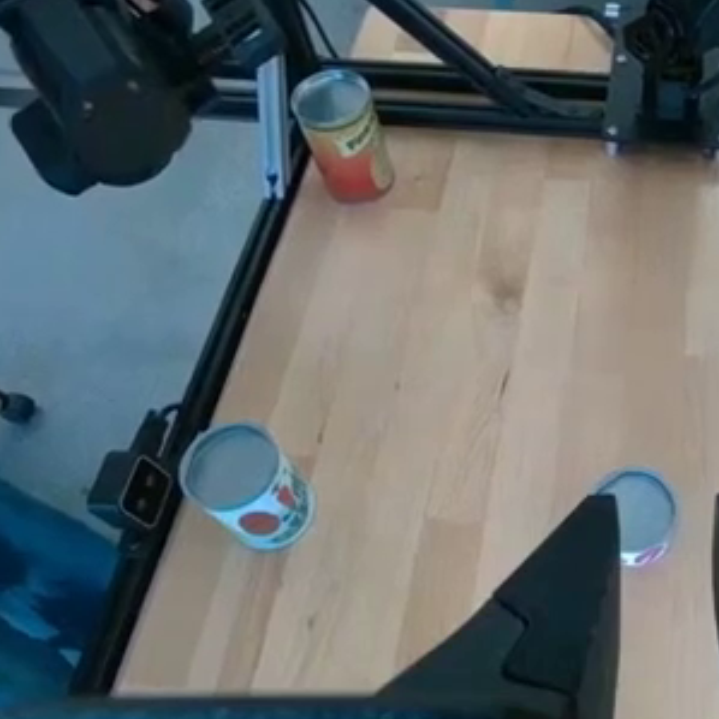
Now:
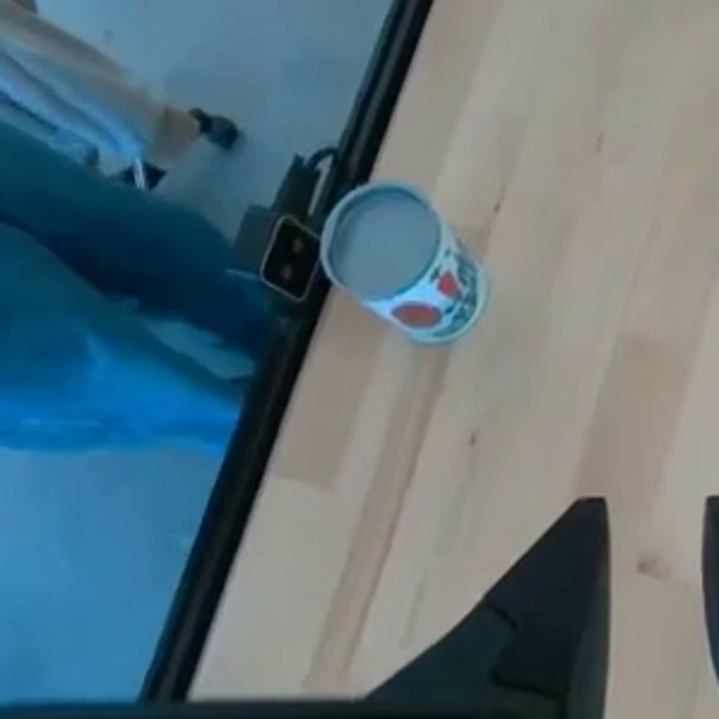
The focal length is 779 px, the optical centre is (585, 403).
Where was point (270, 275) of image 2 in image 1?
[127, 505]
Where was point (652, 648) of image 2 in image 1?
out of view
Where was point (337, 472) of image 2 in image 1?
[187, 669]
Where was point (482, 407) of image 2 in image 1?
[316, 594]
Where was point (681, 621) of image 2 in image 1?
out of view
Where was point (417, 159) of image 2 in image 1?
[250, 407]
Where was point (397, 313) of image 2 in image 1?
[242, 522]
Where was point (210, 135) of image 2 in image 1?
[6, 412]
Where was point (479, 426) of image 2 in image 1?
[315, 610]
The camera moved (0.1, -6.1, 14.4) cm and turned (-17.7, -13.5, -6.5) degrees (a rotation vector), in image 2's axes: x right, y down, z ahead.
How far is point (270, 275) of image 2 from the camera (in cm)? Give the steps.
Same point in image 1: (127, 505)
Lens distortion: small
Without the rotation = (127, 505) rotated by (17.7, 13.5, 6.5) degrees = (348, 225)
Disparity in x = 348 - 270 = 78 px
Pixels from centre = 348 - 585 = -237 px
Depth = (focal length * move right - pixels from centre * move ahead) / disparity = (779 * 0.1 - (-237) * 14.4) / 78 = (77.9 - (-3412.8)) / 78 = 3490.7 / 78 = 44.8 cm
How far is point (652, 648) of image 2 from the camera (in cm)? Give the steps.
Same point in image 1: out of view, so can't triangulate
Depth by eye: about 41.2 cm
